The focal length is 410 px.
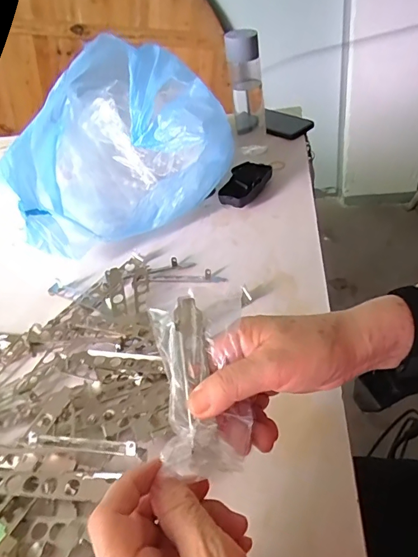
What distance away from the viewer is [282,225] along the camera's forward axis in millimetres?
586

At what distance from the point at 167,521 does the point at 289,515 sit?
0.128 metres

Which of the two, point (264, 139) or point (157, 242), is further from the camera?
point (264, 139)

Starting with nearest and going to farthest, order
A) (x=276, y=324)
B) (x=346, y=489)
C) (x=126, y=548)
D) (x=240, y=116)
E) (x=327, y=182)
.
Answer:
(x=126, y=548)
(x=276, y=324)
(x=346, y=489)
(x=240, y=116)
(x=327, y=182)

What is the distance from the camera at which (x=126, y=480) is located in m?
0.250

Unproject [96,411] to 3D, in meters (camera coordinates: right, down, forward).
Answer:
(-0.108, 0.130, 0.413)

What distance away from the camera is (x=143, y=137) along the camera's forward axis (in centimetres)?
56.4

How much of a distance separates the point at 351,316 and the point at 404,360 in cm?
6.9

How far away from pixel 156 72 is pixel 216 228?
22.8cm

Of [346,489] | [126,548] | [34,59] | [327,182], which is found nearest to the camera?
[126,548]

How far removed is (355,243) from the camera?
1.616m

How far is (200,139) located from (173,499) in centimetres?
42.8

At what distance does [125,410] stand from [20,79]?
138.2cm

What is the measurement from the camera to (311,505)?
0.323 m

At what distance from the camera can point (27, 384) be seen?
44.4 cm

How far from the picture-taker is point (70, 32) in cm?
134.7

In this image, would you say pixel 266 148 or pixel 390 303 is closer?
pixel 390 303

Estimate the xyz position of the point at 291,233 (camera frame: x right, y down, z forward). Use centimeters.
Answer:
(11.6, -6.3, 56.7)

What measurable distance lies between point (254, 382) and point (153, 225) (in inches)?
15.09

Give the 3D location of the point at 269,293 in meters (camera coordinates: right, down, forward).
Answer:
(0.074, 0.018, 0.498)

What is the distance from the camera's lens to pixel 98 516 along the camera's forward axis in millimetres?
230

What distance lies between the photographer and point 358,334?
28.7cm

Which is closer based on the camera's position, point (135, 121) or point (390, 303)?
point (390, 303)
